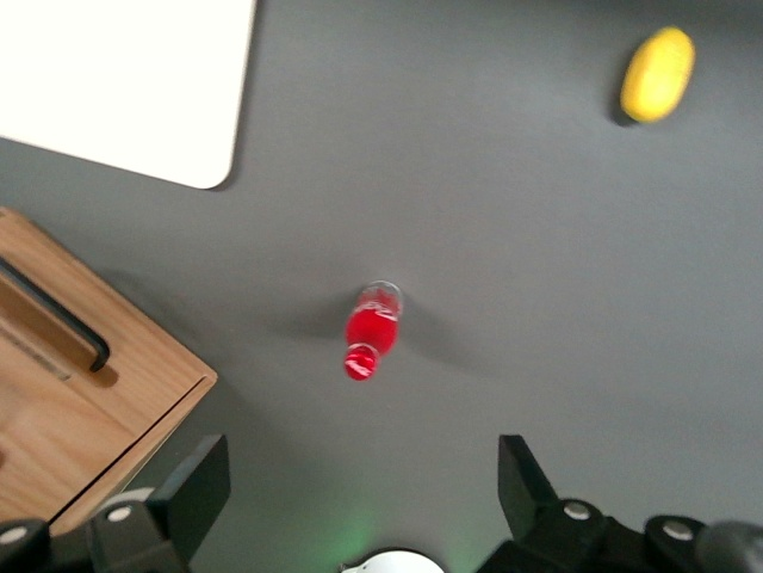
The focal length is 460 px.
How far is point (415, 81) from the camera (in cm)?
50.6
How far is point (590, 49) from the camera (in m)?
0.48
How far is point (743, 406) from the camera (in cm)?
58.9
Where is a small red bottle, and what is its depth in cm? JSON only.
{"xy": [372, 325], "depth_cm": 45.3}
